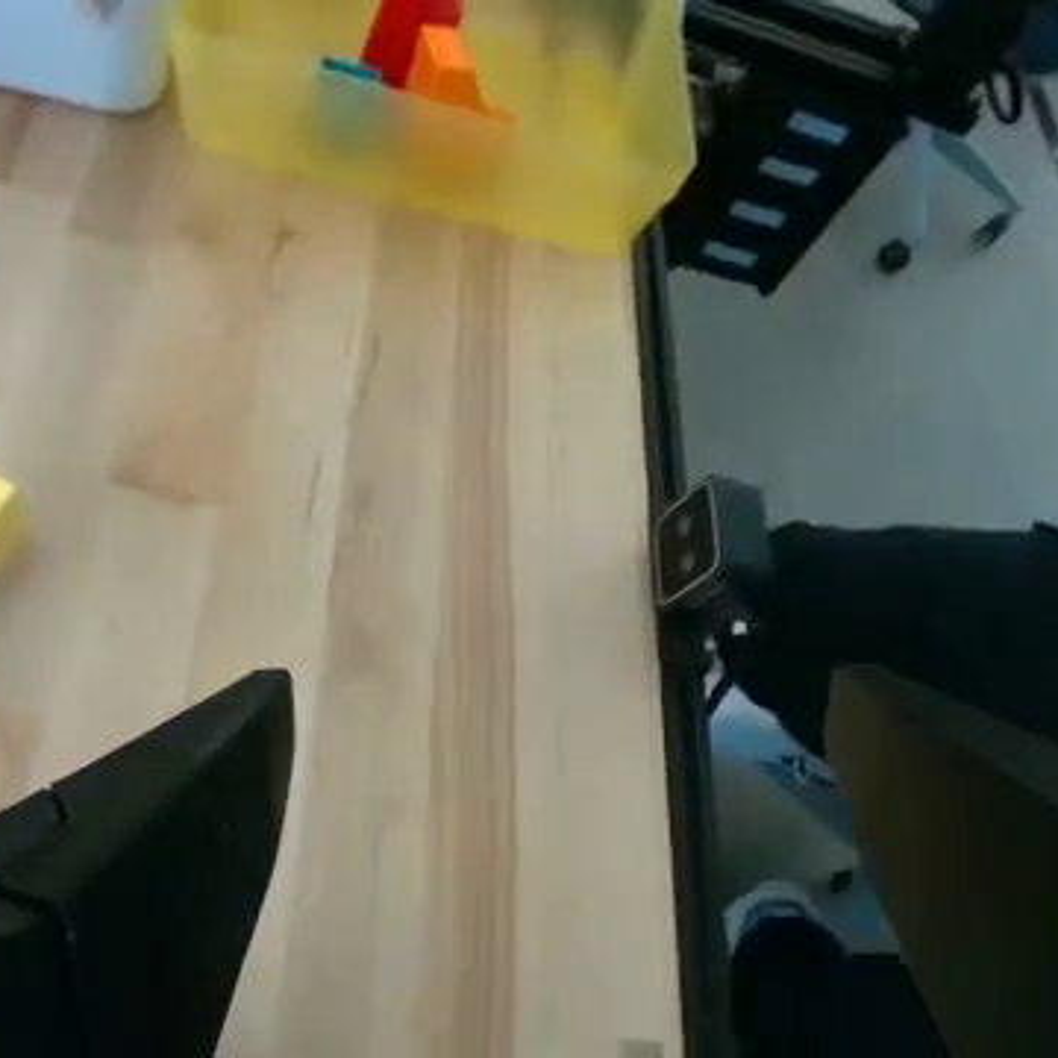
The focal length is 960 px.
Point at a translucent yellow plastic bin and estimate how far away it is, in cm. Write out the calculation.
Pixel: (565, 174)
Edges: (186, 126), (689, 126)
Span in the image = 689 - 186 = 503 px
True span ≈ 24.9 cm
Depth = focal length × true span / span in the image = 960 × 24.9 / 503 = 47.5 cm
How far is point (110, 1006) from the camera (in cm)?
6.6
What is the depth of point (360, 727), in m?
0.350
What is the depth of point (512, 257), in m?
0.493
